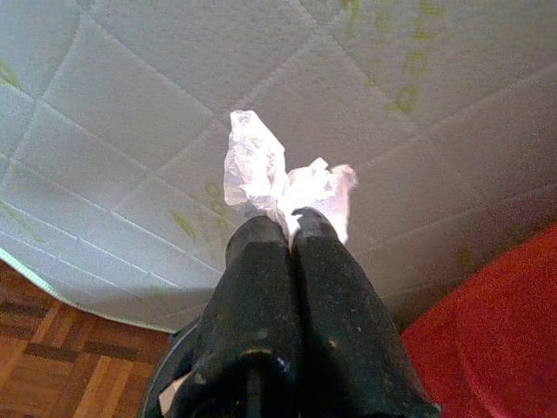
<question>Find a crumpled white wrapper and give the pixel.</question>
<answer>column 278, row 178</answer>
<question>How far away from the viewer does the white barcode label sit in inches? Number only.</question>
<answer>Not in this picture</answer>
<question>Give me the range from the camera to point column 58, row 49. Answer in inches. Number only.</question>
<answer>8.4</answer>
